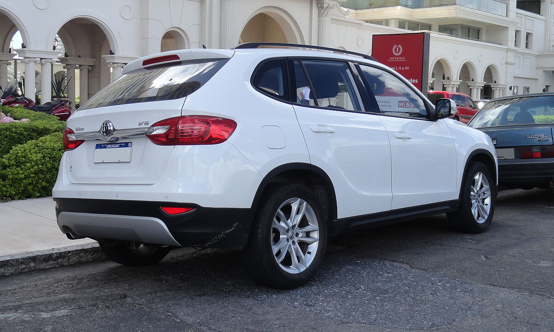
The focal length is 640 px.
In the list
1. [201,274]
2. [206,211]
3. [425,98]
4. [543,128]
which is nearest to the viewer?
[206,211]

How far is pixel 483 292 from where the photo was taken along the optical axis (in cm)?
463

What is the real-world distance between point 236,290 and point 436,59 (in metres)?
34.3

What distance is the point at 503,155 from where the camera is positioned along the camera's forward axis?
8664mm

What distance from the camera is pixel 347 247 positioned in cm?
621

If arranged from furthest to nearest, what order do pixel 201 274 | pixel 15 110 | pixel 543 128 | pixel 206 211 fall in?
pixel 15 110 → pixel 543 128 → pixel 201 274 → pixel 206 211

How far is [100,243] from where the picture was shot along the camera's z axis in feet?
17.6

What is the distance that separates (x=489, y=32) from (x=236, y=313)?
46.4 m

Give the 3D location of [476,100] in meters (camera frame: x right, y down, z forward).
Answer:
(8.91, -2.90, 28.50)

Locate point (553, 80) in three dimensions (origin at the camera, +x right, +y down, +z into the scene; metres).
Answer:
(22.22, -6.90, 51.31)

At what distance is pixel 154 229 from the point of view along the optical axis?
412 cm

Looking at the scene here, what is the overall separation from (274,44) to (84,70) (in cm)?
2451

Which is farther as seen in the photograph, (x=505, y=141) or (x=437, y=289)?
(x=505, y=141)

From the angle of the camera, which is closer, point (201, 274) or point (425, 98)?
point (201, 274)

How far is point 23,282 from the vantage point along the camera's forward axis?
514 cm

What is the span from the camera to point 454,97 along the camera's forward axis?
25.5 metres

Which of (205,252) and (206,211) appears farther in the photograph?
(205,252)

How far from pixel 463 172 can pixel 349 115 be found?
6.31ft

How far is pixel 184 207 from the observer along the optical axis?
4047mm

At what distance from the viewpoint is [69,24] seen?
26.6 meters

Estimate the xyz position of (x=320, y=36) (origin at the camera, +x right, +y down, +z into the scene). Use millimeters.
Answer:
(1824, -5489, 27062)

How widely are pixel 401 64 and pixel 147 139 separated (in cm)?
950

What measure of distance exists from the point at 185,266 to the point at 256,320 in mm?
1611
